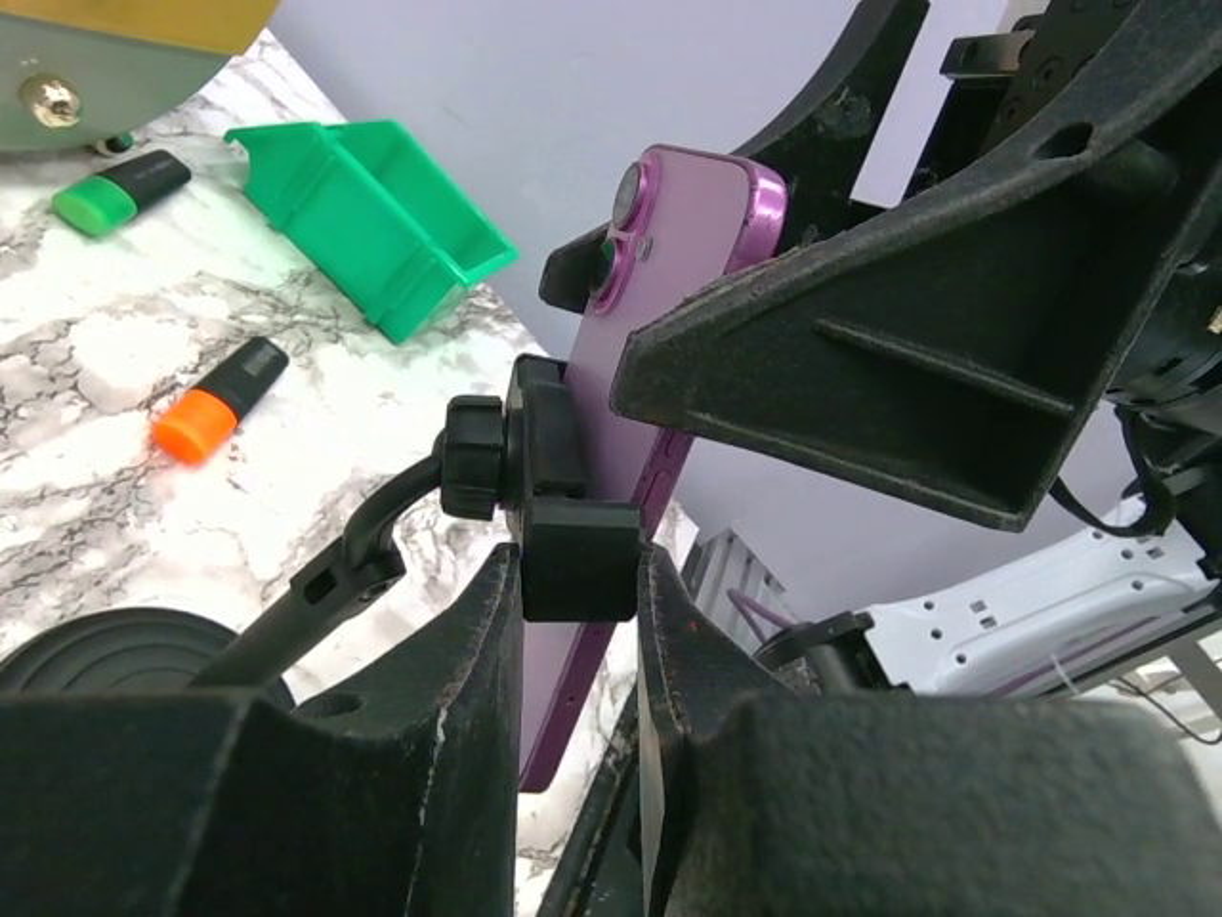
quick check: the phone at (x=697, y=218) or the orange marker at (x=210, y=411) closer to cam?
The phone
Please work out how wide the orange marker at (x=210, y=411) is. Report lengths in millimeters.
~26 mm
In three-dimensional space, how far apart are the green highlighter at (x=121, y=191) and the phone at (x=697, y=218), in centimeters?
~39.7 cm
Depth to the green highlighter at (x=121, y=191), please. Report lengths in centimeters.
~40.0 cm
